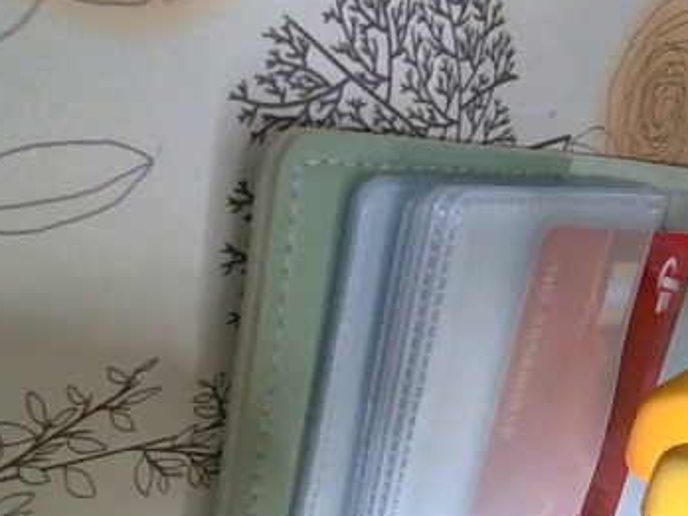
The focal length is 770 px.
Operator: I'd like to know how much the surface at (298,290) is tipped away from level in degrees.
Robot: 8 degrees
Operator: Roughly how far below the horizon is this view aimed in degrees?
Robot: 48 degrees
